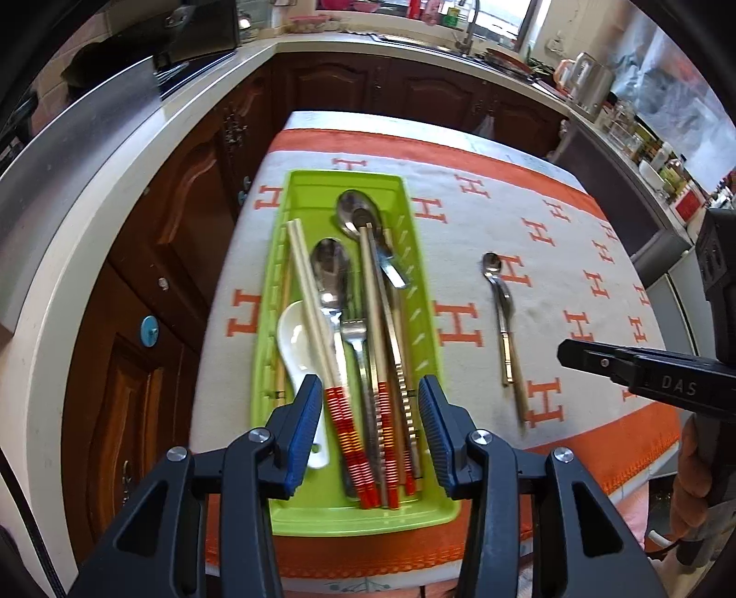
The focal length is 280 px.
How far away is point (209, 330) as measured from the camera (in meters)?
0.21

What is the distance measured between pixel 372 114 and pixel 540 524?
103.8 centimetres

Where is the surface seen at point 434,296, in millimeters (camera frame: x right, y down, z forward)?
(63, -14, 257)

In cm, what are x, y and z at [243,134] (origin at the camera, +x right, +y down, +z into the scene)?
(-27.4, -39.4, 49.5)

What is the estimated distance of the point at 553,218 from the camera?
1.212 feet

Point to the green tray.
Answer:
[416, 518]

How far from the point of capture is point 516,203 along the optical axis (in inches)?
14.31

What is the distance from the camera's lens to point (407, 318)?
23.0 centimetres

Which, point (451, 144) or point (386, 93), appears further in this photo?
point (386, 93)

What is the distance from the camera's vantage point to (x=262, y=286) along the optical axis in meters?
0.24

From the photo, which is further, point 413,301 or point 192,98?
point 192,98

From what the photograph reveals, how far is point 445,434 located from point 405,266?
0.18 meters

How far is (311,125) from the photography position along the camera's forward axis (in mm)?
397

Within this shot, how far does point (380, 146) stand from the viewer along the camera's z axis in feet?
1.24

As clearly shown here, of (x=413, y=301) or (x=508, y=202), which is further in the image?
(x=508, y=202)

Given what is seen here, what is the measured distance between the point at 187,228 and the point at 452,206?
385mm

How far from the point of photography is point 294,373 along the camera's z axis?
192 mm

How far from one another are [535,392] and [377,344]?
159 millimetres
